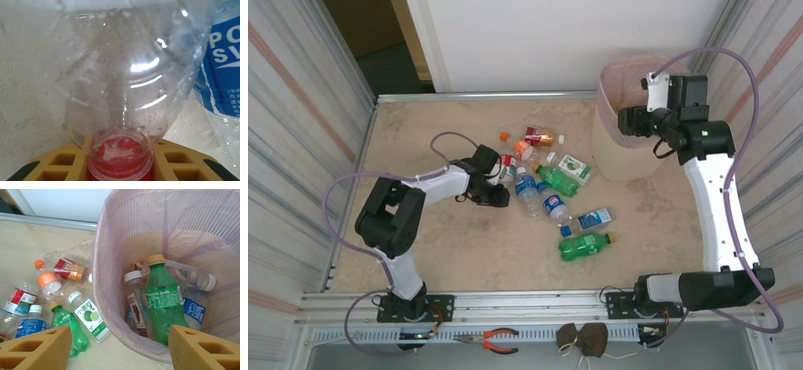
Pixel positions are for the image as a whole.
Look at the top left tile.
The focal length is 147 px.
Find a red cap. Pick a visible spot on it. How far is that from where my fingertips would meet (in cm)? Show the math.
Where the fingertips would meet: pixel (119, 143), depth: about 9.4 cm
Red cap: pixel (120, 160), depth: about 6.3 cm
Ahead = object depth - fingertip depth = 6.3 - 9.4 = -3.1 cm
Right of the fingertips: about 0.0 cm
Down from the fingertips: about -0.4 cm
Straight-line distance = sqrt(ahead^2 + right^2 + down^2) = sqrt((-3.1)^2 + 0.0^2 + (-0.4)^2) = 3.1 cm
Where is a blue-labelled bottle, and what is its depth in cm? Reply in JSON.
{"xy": [221, 64], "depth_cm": 5.9}
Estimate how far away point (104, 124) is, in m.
0.092
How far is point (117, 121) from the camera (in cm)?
9.3
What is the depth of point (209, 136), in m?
0.124
